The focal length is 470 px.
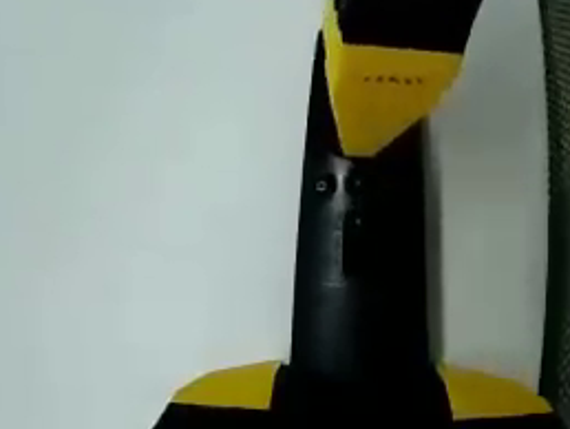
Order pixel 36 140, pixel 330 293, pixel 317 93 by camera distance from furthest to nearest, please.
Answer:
pixel 36 140
pixel 317 93
pixel 330 293

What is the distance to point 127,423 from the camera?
0.138m

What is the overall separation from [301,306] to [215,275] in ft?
0.103

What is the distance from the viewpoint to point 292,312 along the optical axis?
13.9 centimetres

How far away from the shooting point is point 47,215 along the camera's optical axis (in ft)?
0.559

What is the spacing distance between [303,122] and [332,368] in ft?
0.289

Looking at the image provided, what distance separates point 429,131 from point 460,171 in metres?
0.018

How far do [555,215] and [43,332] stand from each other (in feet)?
0.620

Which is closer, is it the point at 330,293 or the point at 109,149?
the point at 330,293

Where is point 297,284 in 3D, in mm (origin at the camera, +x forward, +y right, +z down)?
(141, 3, 21)

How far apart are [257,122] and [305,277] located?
6.1 centimetres

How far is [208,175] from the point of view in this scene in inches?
6.46

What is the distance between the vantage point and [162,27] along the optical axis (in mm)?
195

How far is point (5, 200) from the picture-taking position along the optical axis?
0.582 ft

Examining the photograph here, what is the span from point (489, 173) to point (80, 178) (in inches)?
6.01

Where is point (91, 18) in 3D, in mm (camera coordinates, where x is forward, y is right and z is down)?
(208, -102, -92)

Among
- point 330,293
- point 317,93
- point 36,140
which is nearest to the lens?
point 330,293

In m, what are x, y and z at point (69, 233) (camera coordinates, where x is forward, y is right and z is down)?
(0.166, -0.083, 0.010)

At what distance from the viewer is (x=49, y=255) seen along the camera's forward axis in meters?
0.164

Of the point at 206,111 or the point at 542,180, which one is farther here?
the point at 206,111

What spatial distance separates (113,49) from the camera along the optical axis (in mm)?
196

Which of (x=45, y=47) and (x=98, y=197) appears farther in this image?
(x=45, y=47)

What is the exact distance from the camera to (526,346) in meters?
0.125
